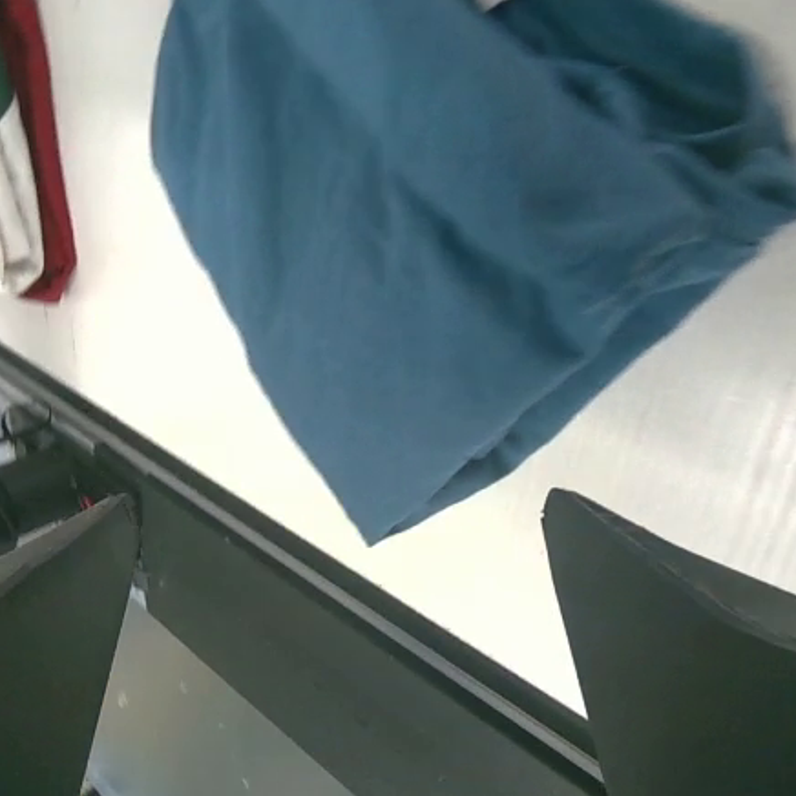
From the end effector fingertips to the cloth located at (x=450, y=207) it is 14.8 cm.
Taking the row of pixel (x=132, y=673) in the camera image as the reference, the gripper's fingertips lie above it.
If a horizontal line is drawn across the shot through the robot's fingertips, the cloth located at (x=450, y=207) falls above it.
